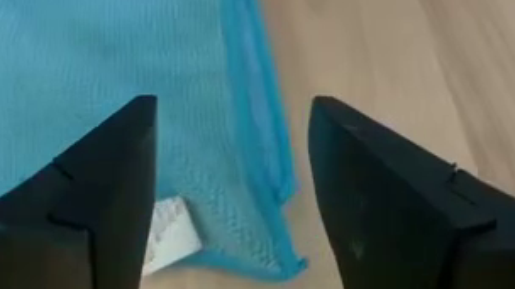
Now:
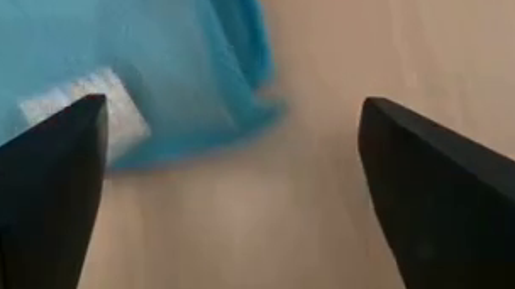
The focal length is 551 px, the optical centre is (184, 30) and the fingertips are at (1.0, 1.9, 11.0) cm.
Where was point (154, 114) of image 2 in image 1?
[205, 233]
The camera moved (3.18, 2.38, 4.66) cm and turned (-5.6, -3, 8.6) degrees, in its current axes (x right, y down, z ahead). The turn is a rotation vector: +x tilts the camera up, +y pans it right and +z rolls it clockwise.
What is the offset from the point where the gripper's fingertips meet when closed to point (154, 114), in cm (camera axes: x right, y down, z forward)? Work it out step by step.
Match in image 1: (205, 233)
Lens distortion: small
Without the rotation = (205, 233) rotated by (5.6, 3, -8.6) degrees = (258, 167)
Disparity in x = 258 - 154 = 104 px
Pixels from centre = 258 - 184 = 74 px
Depth = (focal length * move right - pixels from centre * move ahead) / disparity = (551 * 3.18 - 74 * 4.66) / 104 = (1752.18 - 344.84) / 104 = 1407.34 / 104 = 13.5 cm
Right of the camera = (x - centre x) * depth / focal length = (154 - 184) * 13.5 / 551 = -0.7 cm
Down from the camera = (y - centre y) * depth / focal length = (114 - 30) * 13.5 / 551 = 2.1 cm
Offset = (right, down, depth) - fingertips = (-0.7, 2.1, 13.5) - (1.0, 1.9, 11.0) = (-1.7, 0.2, 2.5) cm
Between the fingers? no
